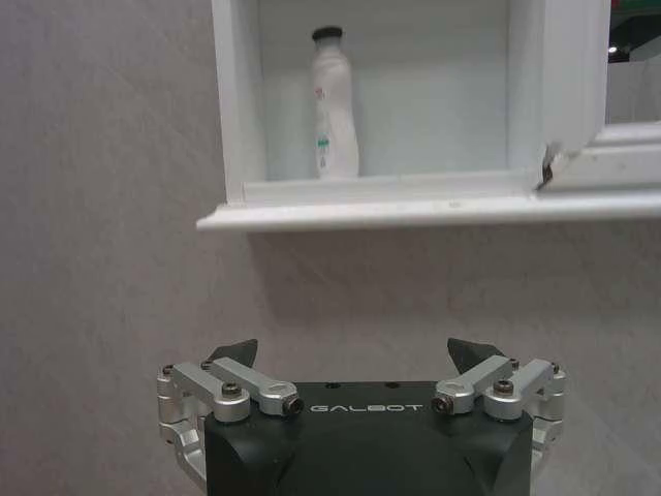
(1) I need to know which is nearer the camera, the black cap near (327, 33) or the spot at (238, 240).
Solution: The black cap near (327, 33)
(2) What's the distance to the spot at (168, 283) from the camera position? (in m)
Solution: 0.514 m
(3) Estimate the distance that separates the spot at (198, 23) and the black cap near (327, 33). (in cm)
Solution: 17.5 cm
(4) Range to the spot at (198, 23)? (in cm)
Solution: 46.4 cm
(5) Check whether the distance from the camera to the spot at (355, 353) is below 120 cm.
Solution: Yep
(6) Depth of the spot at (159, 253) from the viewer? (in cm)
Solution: 51.0 cm
